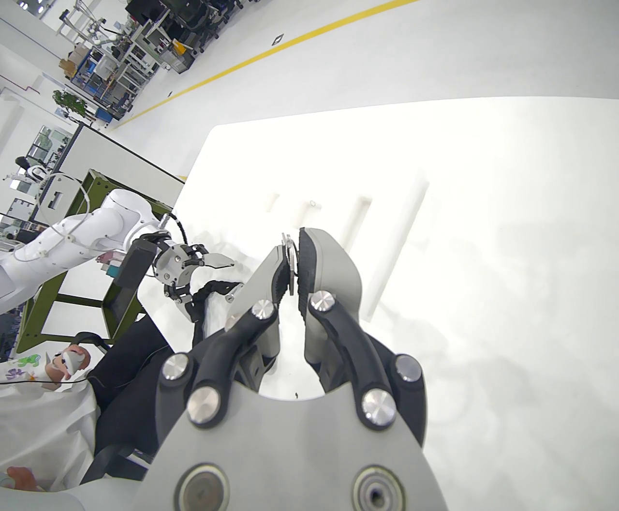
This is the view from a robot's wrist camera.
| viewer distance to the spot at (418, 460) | 4.8 cm |
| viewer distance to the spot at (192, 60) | 360.9 cm |
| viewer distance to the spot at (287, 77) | 171.2 cm |
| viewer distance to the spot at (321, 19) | 171.2 cm |
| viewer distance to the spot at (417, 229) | 29.1 cm |
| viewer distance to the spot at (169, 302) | 58.2 cm |
